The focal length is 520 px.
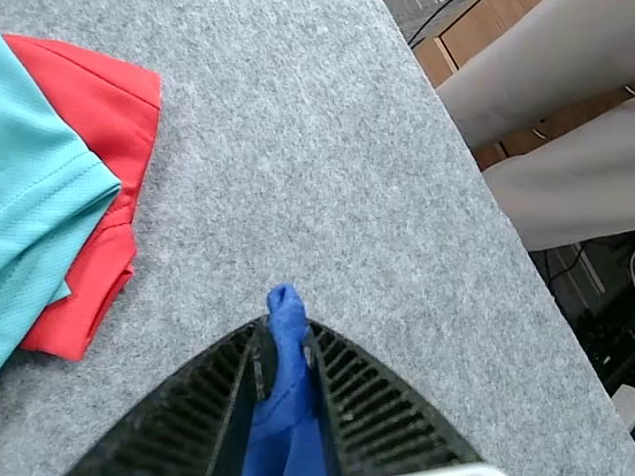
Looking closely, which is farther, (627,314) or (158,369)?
(627,314)

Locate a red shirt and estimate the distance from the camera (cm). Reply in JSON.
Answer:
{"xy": [121, 123], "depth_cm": 20.6}

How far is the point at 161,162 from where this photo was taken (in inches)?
9.37

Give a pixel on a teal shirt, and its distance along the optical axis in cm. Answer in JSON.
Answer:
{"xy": [10, 206], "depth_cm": 17.1}

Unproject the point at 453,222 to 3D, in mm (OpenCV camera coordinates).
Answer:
(81, -9, 313)

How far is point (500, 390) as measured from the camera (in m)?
0.312

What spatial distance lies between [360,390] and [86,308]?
0.133m

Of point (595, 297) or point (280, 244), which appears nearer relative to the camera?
point (280, 244)

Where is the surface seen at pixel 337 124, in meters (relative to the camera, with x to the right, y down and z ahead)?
(0.011, -0.061, 0.285)

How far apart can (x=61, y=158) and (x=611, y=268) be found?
1.541m

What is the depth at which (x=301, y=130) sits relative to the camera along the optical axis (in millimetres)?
274

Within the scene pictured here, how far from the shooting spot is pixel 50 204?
180mm

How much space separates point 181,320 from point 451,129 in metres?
0.199

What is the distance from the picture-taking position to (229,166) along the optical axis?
0.828 feet

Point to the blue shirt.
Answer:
(281, 437)

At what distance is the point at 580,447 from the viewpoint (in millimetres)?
331

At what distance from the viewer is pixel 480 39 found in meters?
0.888

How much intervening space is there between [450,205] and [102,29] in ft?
0.675

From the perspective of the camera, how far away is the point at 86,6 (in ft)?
0.770

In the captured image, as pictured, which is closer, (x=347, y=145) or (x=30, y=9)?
(x=30, y=9)
